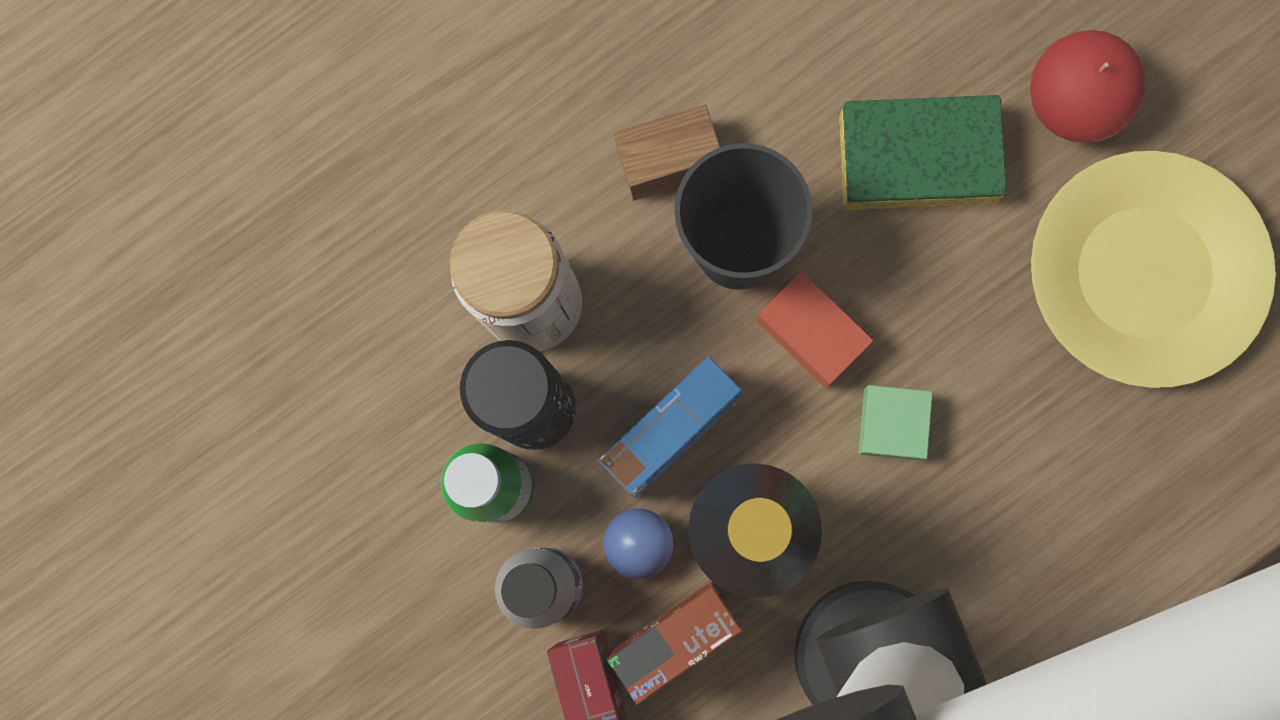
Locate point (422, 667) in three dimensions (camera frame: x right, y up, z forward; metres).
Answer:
(-0.136, -0.193, 0.894)

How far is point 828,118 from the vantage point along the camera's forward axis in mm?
925

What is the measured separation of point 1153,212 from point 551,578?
44.6cm

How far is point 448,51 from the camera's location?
94.2 centimetres

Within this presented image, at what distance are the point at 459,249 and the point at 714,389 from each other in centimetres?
17.4

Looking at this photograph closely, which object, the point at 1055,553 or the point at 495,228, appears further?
the point at 1055,553

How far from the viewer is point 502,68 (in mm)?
939

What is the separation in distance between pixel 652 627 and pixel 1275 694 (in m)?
0.41

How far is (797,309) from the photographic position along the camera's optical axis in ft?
2.89

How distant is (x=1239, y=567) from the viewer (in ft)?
2.89

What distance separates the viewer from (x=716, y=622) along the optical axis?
31.38 inches

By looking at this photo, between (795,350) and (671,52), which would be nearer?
(795,350)

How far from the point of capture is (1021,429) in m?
0.90

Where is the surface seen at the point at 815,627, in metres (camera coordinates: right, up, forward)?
(0.105, -0.160, 0.852)

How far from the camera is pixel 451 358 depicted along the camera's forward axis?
91.7cm

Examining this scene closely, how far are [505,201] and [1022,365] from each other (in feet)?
1.14

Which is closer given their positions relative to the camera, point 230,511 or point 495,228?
point 495,228
